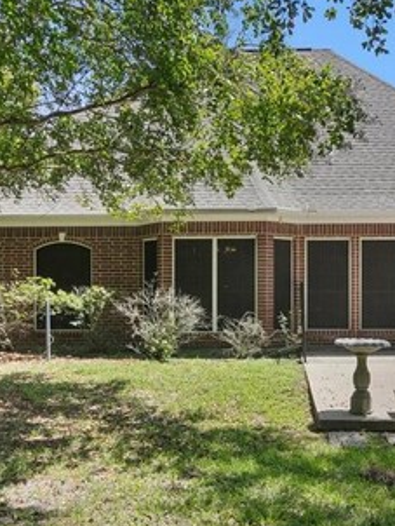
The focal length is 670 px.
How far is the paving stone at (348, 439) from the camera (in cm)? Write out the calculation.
Opposite edges: (328, 439), (368, 439)
True size ≈ 38.3 cm
Size in the image = 368 - 328 = 40 px
Depth = focal length * true size / size in the image = 670 * 38.3 / 40 = 641.5 cm
